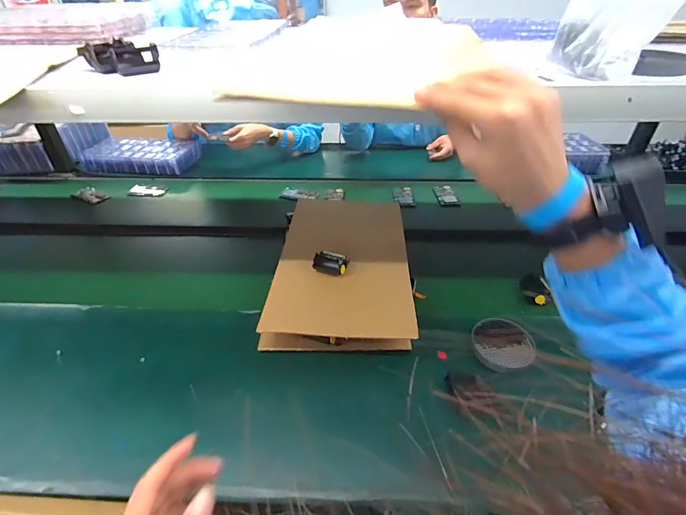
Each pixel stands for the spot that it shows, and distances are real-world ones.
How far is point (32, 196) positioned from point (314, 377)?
1.20m

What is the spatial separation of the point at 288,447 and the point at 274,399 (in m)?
0.09

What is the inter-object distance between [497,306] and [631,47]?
20.73 inches

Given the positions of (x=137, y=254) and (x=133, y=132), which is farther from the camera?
(x=133, y=132)

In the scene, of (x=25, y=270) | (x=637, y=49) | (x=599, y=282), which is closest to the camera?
(x=599, y=282)

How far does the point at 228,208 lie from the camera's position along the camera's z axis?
1.24 m

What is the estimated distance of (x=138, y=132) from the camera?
1519 millimetres

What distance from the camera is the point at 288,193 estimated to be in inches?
47.75

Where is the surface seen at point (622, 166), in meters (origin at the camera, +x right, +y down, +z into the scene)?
(0.999, -0.325, 1.311)

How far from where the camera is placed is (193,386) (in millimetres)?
670

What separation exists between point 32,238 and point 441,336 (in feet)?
3.47

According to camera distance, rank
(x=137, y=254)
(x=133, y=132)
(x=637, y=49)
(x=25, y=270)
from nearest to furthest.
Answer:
(x=637, y=49), (x=25, y=270), (x=137, y=254), (x=133, y=132)

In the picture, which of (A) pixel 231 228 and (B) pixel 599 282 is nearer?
(B) pixel 599 282

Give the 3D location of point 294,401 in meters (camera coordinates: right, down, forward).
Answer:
(-0.091, 0.266, 0.680)

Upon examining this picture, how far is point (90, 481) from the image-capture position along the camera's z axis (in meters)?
0.56

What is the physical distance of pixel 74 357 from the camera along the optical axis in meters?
0.72

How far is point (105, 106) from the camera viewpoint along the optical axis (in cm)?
56.2

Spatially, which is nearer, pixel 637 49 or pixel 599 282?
pixel 599 282

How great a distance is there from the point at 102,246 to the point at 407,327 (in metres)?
0.89

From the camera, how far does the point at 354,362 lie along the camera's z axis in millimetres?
694

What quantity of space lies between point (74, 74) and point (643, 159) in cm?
160.6

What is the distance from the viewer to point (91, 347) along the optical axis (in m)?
0.73

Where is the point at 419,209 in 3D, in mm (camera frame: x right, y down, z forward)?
(245, -155, 1178)
